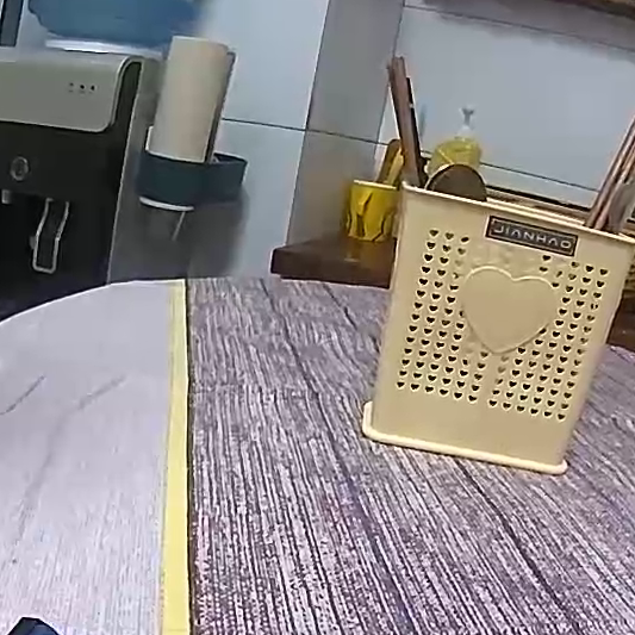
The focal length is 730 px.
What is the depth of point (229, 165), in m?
0.991
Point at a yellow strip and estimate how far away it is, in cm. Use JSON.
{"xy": [176, 603], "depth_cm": 26.5}
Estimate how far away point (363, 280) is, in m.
1.046
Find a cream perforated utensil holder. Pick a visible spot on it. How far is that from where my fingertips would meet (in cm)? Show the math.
Where the fingertips would meet: pixel (359, 601), depth ≈ 13.1 cm
Cream perforated utensil holder: pixel (508, 297), depth ≈ 41.1 cm
Forward = object depth - fingertip depth = 41.1 - 13.1 = 28.0 cm
Right of the fingertips ≈ 8.5 cm
Down from the fingertips ≈ -10.0 cm
Total distance = √(forward² + right² + down²) = √(28.0² + 8.5² + (-10.0)²) = 30.9 cm
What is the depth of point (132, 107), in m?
0.866
